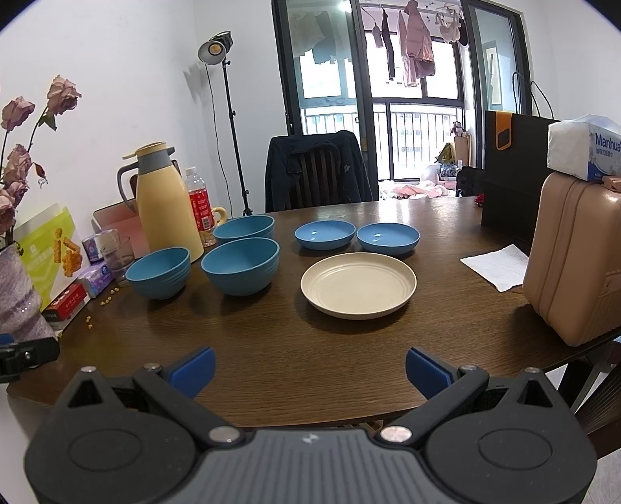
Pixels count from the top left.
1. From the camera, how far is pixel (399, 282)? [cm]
49.5 centimeters
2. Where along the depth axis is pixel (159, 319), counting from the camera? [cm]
48.8 centimeters
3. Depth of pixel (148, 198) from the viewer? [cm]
60.3 centimeters
